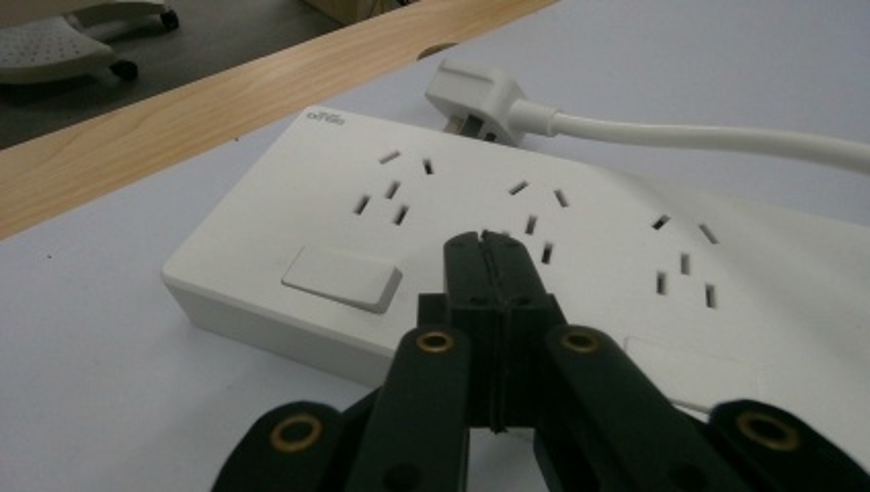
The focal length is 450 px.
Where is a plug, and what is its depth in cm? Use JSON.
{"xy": [472, 91], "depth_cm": 16.2}
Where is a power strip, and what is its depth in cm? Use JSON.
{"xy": [721, 281], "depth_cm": 12.0}
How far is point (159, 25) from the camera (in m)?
1.59
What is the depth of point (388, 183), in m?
0.14
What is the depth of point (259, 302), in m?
0.11
